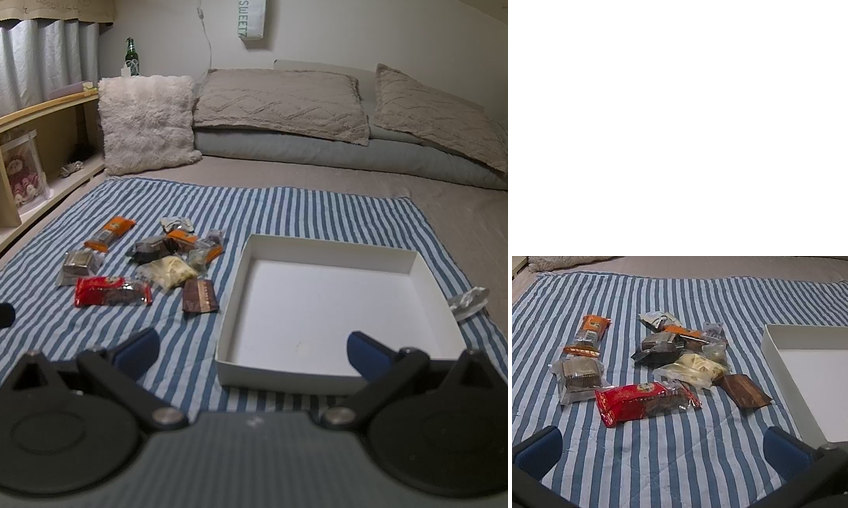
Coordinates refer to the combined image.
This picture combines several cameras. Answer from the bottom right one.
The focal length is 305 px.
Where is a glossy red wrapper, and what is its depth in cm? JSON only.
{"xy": [645, 399], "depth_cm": 40.1}
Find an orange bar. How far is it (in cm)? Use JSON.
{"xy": [589, 334], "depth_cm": 52.7}
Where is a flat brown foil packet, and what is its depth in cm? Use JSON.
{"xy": [746, 391], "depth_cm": 43.7}
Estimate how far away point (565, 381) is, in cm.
41.0
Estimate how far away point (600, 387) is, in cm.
42.3
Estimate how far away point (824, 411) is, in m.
0.411
